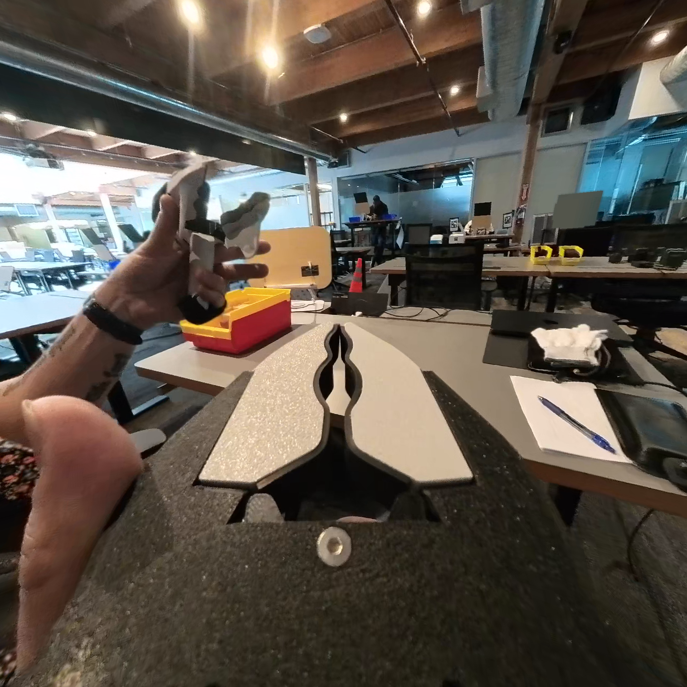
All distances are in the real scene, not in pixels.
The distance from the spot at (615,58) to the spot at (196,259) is 695.5 centimeters.
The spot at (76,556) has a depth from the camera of 6.1 centimeters.
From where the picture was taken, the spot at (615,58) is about 419.4 centimeters away.
